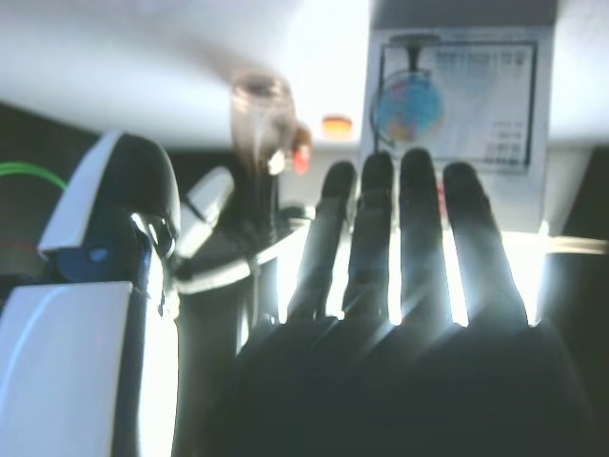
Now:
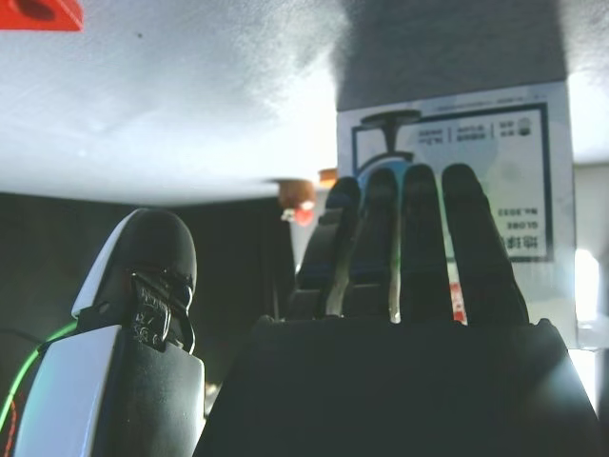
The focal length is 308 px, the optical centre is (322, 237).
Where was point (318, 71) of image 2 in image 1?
out of view
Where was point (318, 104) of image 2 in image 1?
[356, 18]
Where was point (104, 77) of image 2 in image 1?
out of view
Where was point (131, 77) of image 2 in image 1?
out of view
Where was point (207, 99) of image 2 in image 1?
out of view
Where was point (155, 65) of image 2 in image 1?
out of view
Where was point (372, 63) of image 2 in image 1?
out of view
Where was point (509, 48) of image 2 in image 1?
out of view
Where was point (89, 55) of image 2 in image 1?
out of view
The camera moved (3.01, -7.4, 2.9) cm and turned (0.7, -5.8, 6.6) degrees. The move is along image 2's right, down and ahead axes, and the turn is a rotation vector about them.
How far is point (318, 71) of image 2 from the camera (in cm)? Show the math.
Match in image 1: out of view, so can't triangulate
Depth ≈ 15.0 cm
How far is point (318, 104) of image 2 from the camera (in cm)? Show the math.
Match in image 1: (356, 18)
Lens distortion: small
Corrected for the turn = (356, 18) rotated by (-0.7, 5.8, -6.6) degrees = (362, 17)
Shift in y = 17 - 104 = -87 px
Pixels from centre = 17 - 237 = -220 px
Depth = (focal length * move down - pixels from centre * move ahead) / shift = (308 * (-7.4) - (-220) * 2.9) / (-87) = (-2279.2 - (-638)) / (-87) = -1641.2 / (-87) = 18.9 cm
